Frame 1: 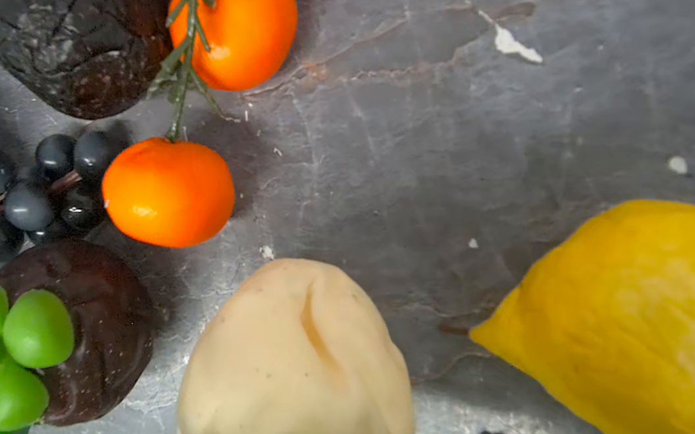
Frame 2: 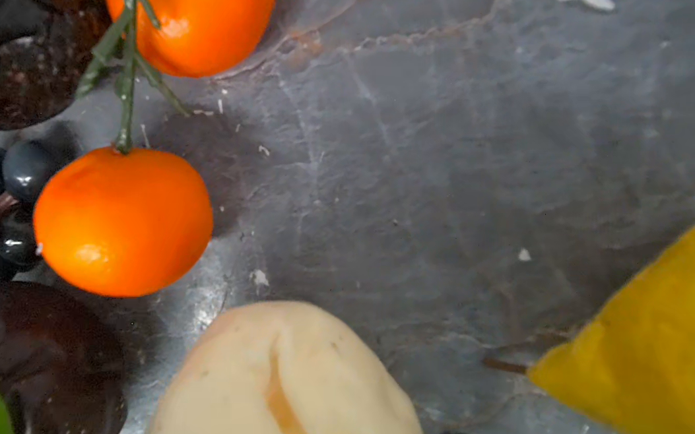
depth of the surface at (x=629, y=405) The camera is 95 millimetres from the surface at (x=629, y=405).
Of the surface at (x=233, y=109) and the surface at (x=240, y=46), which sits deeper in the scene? Looks like the surface at (x=233, y=109).
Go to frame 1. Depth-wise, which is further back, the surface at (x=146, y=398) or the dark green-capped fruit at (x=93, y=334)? It's the surface at (x=146, y=398).
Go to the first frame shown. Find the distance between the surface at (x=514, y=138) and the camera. Approximately 152 millimetres.
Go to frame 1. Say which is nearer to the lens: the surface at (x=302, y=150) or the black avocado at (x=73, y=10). The black avocado at (x=73, y=10) is closer.
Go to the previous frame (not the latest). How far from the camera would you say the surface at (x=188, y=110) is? Roughly 165 millimetres.
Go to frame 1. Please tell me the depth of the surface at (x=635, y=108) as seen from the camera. Depth: 148 millimetres.
